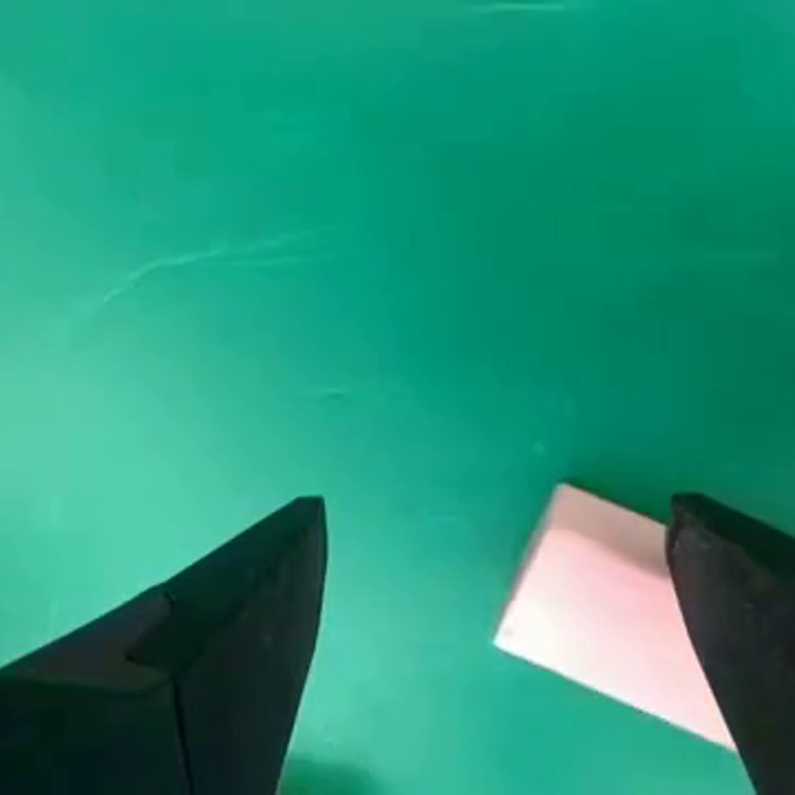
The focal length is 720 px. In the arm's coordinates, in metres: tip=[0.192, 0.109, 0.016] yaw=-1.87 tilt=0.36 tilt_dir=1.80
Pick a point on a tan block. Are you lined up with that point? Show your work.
Tan block: pixel (617, 610)
Where the gripper would land: (524, 443)
Offset right in the picture: about 0.021 m
Offset up in the picture: about -0.020 m
Picture right, in the arm's axes = (cos(yaw), sin(yaw)) = (cos(-1.87), sin(-1.87)) = (-0.295, -0.956)
Picture up, in the arm's axes = (-sin(yaw), cos(yaw)) = (0.956, -0.295)
Move = offset right * picture right + offset up * picture up = 0.021 * (-0.295, -0.956) + (-0.020) * (0.956, -0.295) = (-0.025, -0.014) m
New position = tip + move = (0.192, 0.109) + (-0.025, -0.014) = (0.167, 0.095) m
Distance to move = sqrt((-0.025)^2 + (-0.014)^2) = 0.029 m
Lined up (within 0.02 m)? 0.029 >= 0.02, so no
